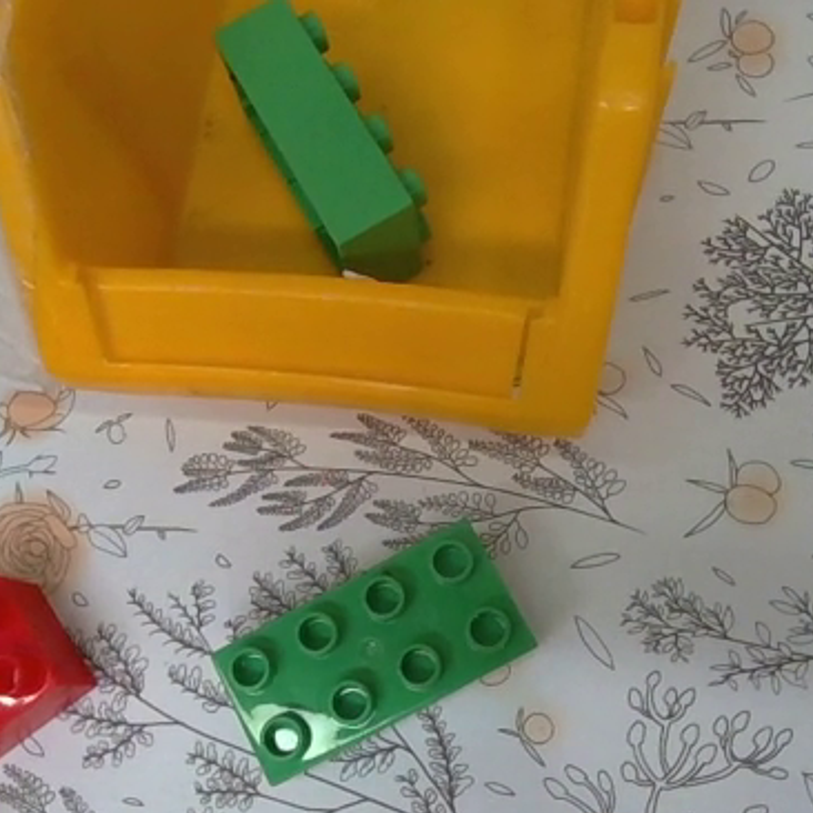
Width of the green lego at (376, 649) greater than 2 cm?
yes
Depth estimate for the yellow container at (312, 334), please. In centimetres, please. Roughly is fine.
It's 18 cm away.
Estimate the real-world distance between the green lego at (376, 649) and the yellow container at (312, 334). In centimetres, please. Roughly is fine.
Around 7 cm.
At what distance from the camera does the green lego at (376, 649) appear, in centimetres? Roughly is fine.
Estimated at 18 cm.
